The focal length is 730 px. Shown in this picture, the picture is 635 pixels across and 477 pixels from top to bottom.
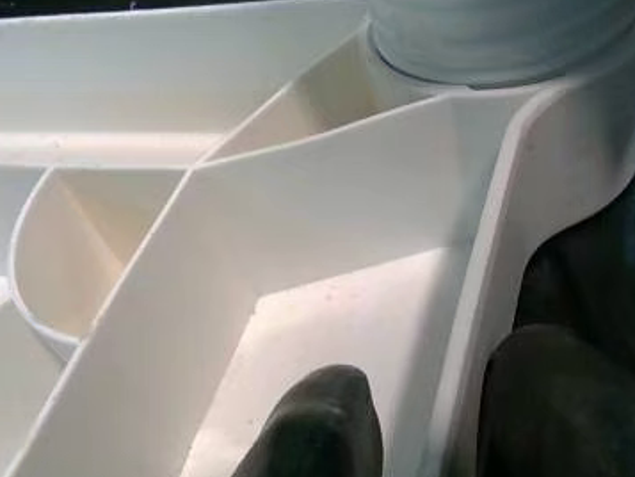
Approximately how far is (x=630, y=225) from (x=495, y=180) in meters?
0.05

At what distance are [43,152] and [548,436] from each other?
0.19m

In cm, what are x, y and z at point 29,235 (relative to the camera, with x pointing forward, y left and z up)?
(15.6, 6.0, 0.0)

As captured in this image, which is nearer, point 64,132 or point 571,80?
point 571,80

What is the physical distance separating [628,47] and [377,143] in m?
0.05

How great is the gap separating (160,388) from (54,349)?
2.5cm

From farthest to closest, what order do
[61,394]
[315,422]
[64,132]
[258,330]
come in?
[64,132]
[258,330]
[61,394]
[315,422]

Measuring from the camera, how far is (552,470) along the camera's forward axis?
6.9 cm

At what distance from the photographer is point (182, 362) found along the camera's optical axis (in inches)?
5.61

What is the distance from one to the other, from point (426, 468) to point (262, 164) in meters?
0.08

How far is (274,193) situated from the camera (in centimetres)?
15.2

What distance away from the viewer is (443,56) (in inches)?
5.34

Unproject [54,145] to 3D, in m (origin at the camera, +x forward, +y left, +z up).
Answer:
(0.225, 0.078, 0.027)

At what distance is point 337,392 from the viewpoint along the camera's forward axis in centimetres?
8.4

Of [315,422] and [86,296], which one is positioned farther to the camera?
[86,296]

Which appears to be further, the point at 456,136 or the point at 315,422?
the point at 456,136

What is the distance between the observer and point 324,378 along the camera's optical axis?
0.09m

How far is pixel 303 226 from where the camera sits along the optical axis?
0.16m

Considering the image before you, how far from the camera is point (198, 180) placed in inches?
5.96

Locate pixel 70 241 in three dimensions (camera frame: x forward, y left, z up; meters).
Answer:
(0.165, 0.054, -0.001)

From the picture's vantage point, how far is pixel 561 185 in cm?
14.0

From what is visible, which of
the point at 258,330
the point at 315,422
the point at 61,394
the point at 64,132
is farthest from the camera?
the point at 64,132
